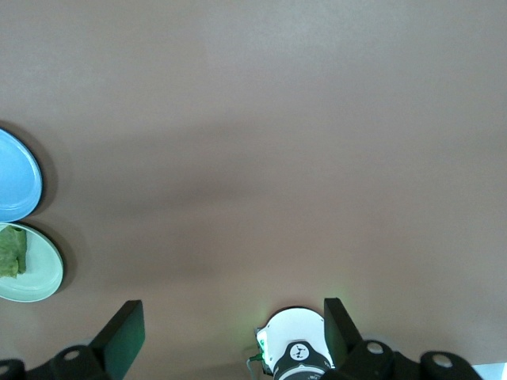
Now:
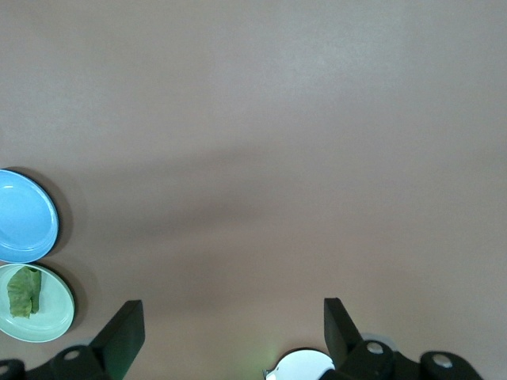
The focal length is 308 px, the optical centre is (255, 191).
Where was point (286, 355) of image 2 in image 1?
[277, 313]
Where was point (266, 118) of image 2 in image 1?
[262, 69]
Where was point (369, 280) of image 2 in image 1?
[361, 240]
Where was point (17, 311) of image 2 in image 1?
[3, 271]
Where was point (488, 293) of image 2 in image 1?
[474, 253]
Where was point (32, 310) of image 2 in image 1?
[18, 270]
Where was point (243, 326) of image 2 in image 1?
[235, 285]
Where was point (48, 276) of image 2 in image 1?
[34, 236]
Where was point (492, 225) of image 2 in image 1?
[484, 186]
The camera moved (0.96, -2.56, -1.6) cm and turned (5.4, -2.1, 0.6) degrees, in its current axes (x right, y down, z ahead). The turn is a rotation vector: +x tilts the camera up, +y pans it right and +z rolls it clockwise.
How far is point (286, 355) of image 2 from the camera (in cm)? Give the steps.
Match in image 1: (277, 313)
Lens distortion: small
Without the rotation = (277, 313) rotated by (-5.4, 2.1, -0.6) degrees = (291, 348)
Shift in y = 348 − 355 = -7 px, too small to triangulate
Depth ≈ 69.0 cm
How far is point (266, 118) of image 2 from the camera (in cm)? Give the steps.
Match in image 1: (262, 69)
Lens distortion: small
Without the rotation = (262, 69) rotated by (-5.4, 2.1, -0.6) degrees = (272, 101)
Shift in y = 101 − 118 = -17 px
Pixels from centre = 101 − 191 = -90 px
Depth = (focal length × move down − pixels from centre × move ahead) ÷ shift = (308 × (-2.56) − (-90) × (-1.6)) ÷ (-17) = (-788.48 − 144) ÷ (-17) = -932.48 ÷ (-17) = 54.9 cm
